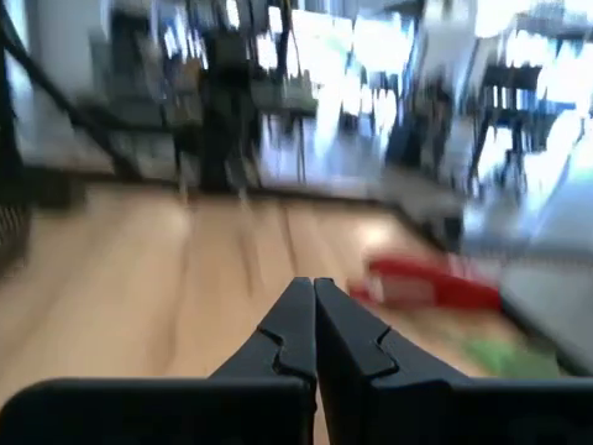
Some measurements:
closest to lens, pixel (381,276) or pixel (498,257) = pixel (381,276)
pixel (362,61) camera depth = 3.95 metres
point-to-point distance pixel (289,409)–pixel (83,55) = 4.37 metres
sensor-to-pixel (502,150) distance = 3.95 metres
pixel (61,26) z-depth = 3.61 metres
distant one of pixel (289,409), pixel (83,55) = pixel (83,55)
